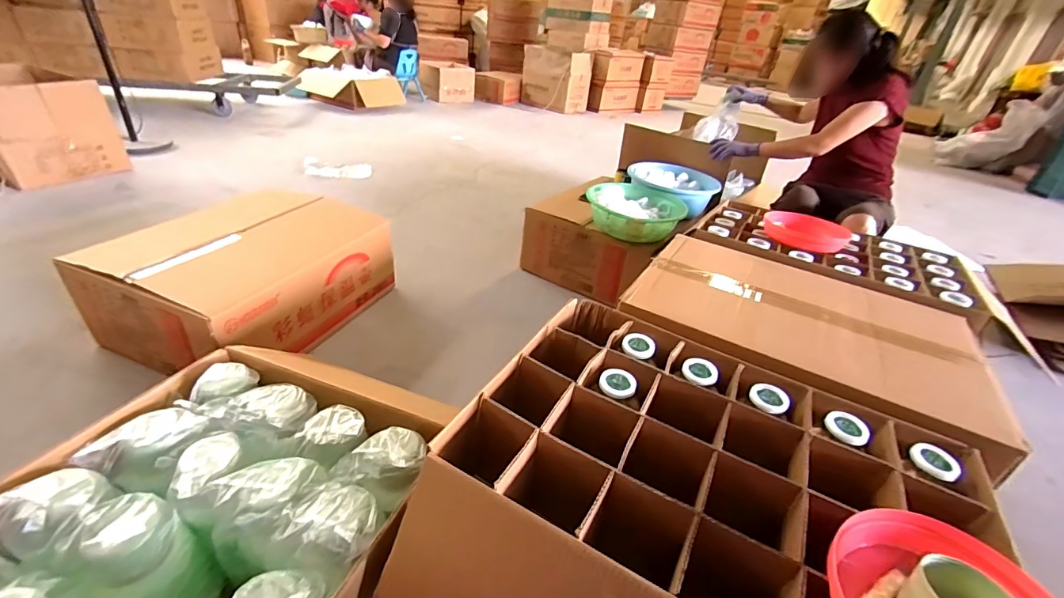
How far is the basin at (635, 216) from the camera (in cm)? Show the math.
Endpoints: (586, 190), (685, 219)
Real span ≈ 39.8 cm
Apparent span = √((685 - 586)² + (219 - 190)²) = 103 px
Focal length ≈ 450 px
Depth = focal length × real span / apparent span = 450 × 39.8 / 103 = 173.9 cm
